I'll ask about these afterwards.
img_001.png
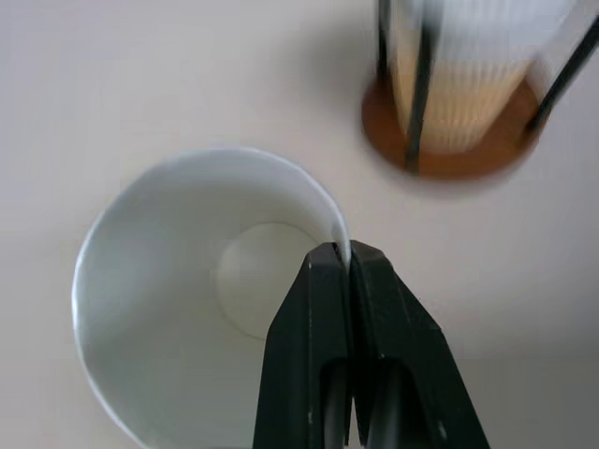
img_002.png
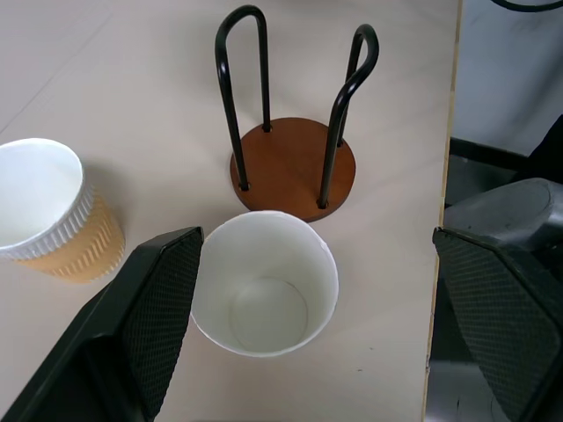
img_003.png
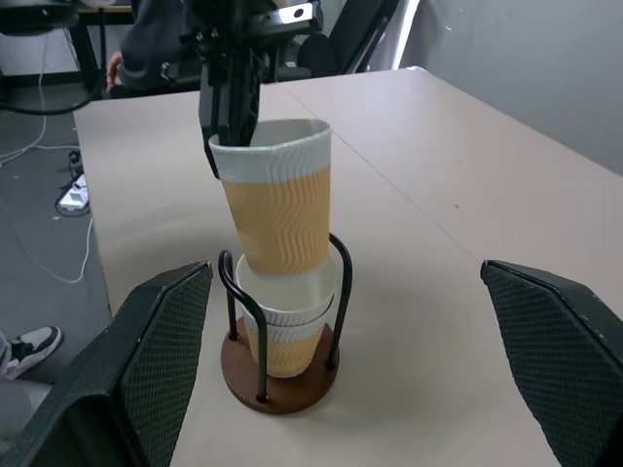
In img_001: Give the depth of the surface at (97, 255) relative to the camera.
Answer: 0.099 m
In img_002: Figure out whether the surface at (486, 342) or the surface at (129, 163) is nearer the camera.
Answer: The surface at (486, 342)
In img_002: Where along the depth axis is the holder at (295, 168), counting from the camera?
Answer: 0.292 m
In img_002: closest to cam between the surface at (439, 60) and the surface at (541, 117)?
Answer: The surface at (439, 60)
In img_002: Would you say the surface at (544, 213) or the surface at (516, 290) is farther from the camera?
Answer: The surface at (544, 213)
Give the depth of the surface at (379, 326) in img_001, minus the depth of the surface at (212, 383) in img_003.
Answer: -0.250 m
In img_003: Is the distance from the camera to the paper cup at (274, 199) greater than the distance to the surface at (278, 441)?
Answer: No
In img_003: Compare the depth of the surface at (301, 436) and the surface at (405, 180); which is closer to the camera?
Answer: The surface at (301, 436)
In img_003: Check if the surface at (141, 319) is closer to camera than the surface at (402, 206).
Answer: Yes
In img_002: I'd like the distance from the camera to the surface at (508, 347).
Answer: 0.071 m
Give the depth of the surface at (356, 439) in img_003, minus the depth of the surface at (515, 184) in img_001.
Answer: 0.074 m
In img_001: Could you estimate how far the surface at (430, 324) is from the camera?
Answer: 0.064 m
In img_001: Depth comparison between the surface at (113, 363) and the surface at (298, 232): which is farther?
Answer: The surface at (298, 232)
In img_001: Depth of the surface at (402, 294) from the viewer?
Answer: 0.069 m
